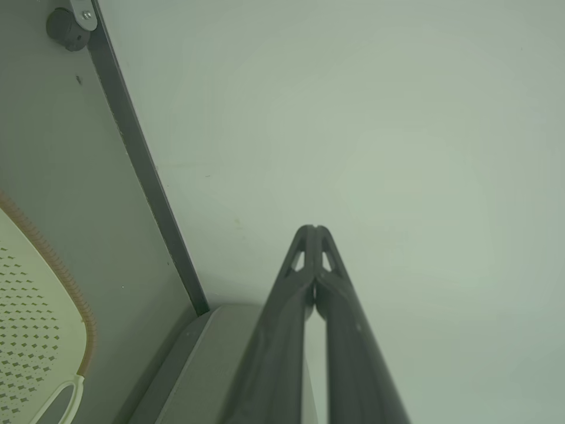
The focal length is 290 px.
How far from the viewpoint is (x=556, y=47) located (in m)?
0.421

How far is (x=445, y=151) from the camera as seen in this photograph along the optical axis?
1.775 ft

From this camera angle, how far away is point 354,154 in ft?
1.923

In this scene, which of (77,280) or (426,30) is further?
(77,280)

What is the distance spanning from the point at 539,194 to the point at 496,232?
11.2cm

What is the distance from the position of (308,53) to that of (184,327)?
77.8cm

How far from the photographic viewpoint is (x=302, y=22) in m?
0.504

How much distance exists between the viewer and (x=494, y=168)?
52.8 centimetres

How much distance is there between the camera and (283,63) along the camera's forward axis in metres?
0.540

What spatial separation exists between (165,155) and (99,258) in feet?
0.847

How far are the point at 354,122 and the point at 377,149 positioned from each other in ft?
0.236

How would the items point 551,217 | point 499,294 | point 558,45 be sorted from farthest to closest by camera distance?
point 499,294 → point 551,217 → point 558,45

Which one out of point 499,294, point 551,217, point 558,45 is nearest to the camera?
point 558,45

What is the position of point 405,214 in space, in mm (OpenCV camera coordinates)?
(276, 6, 620)

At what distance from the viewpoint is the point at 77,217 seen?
56.3cm

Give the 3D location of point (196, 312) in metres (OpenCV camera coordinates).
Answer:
(-0.265, 0.314, 0.900)

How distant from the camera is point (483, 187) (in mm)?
549

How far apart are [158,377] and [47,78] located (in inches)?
25.37

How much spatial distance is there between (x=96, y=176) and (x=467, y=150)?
73.9 cm

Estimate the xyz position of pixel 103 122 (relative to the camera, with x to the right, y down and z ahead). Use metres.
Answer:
(-0.371, -0.187, 0.633)

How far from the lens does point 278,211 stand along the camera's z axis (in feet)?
2.243

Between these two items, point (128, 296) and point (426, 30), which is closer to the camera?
point (426, 30)

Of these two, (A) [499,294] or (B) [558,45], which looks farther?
(A) [499,294]
